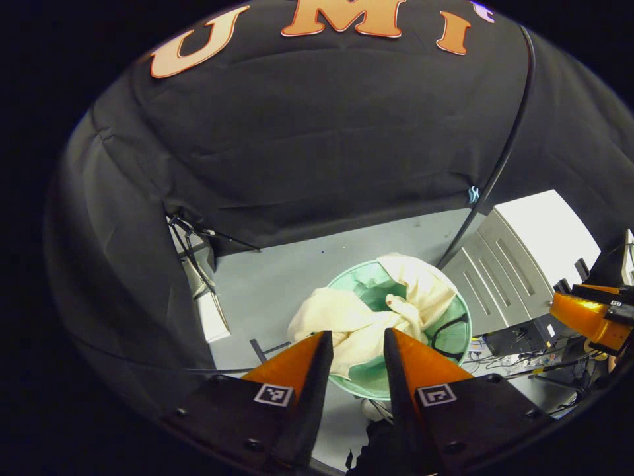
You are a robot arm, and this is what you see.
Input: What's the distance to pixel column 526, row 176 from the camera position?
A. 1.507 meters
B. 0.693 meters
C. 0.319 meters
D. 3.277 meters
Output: B
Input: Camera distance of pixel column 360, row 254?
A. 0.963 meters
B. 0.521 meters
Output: A
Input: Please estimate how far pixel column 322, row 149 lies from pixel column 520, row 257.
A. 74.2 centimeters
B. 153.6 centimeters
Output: A
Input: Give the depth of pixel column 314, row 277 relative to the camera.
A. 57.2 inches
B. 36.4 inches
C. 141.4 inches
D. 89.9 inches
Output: B
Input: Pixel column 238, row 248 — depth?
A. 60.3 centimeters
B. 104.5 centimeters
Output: B
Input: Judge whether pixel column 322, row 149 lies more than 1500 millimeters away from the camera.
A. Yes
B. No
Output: B
